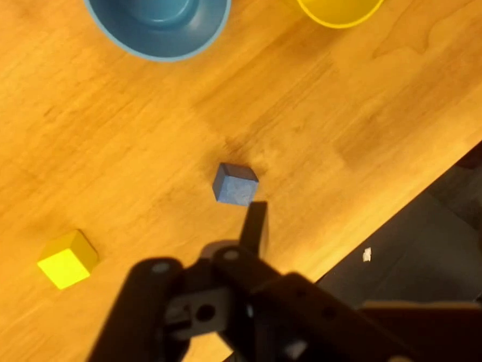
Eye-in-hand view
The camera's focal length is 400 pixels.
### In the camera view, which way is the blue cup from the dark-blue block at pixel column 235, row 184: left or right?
left

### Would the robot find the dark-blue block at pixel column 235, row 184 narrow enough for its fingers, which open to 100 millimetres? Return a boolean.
true

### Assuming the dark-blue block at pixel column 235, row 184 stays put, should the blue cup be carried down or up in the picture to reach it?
down

